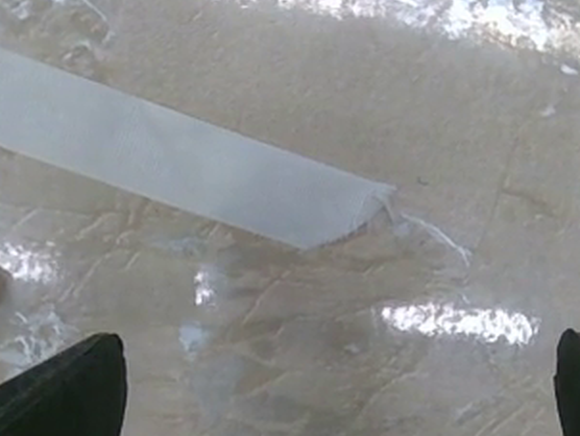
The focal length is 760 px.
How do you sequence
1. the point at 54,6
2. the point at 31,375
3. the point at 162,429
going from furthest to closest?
the point at 162,429, the point at 54,6, the point at 31,375

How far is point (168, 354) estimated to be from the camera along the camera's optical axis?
223 millimetres

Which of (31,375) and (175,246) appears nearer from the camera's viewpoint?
(31,375)

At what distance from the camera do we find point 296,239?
218mm

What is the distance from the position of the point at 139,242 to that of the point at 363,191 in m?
0.07

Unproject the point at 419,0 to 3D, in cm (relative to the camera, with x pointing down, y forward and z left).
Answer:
(-5.9, 20.8, -3.6)

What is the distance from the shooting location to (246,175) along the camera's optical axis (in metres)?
0.21

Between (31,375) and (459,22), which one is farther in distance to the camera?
(459,22)

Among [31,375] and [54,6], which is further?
[54,6]

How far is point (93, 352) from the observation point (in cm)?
13.3

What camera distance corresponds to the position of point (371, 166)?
215 mm

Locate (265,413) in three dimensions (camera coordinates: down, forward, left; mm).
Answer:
(59, 227, 7)

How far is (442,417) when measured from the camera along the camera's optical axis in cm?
22.8

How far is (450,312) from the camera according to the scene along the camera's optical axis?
0.22m

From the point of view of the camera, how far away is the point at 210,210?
0.22 meters

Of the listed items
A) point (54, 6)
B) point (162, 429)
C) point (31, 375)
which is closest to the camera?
point (31, 375)

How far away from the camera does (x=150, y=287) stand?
22.0 cm

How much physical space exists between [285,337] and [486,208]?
0.07m

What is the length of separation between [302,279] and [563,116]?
89 millimetres

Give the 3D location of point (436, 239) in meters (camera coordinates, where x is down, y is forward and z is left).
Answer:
(0.006, 0.219, -0.043)

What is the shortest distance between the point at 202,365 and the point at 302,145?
7.1cm

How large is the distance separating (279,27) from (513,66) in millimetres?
66

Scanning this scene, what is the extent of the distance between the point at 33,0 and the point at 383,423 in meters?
0.15
